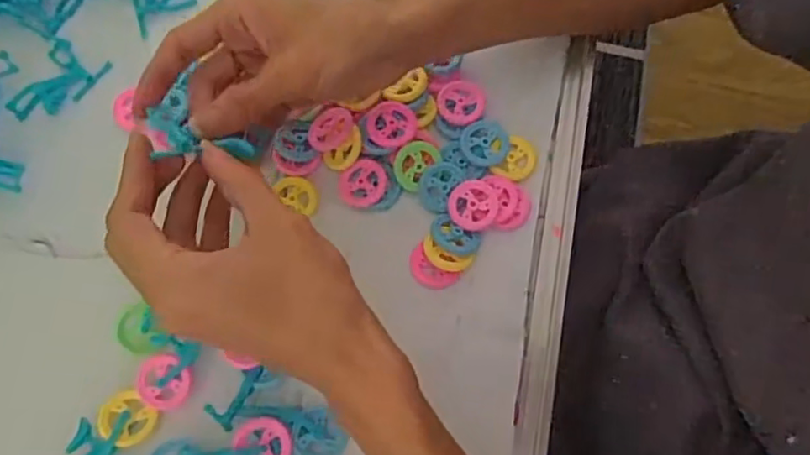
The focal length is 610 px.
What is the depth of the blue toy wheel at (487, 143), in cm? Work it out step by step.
Endpoints: (459, 143), (510, 143)
Actual span ≈ 3.1 cm
Span in pixels = 510 - 459 = 51 px
Depth = focal length * actual span / span in pixels = 610 * 3.1 / 51 = 37.1 cm
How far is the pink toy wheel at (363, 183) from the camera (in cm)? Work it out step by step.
Endpoints: (363, 158), (363, 208)
Actual span ≈ 3.0 cm
Span in pixels = 208 - 158 = 50 px
Depth = focal length * actual span / span in pixels = 610 * 3.0 / 50 = 36.6 cm
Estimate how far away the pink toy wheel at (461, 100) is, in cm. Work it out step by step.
Endpoints: (436, 102), (485, 102)
Actual span ≈ 3.1 cm
Span in pixels = 485 - 436 = 49 px
Depth = focal length * actual span / span in pixels = 610 * 3.1 / 49 = 38.6 cm
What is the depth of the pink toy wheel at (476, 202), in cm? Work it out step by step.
Endpoints: (447, 205), (499, 205)
Actual span ≈ 3.1 cm
Span in pixels = 499 - 447 = 52 px
Depth = focal length * actual span / span in pixels = 610 * 3.1 / 52 = 36.4 cm
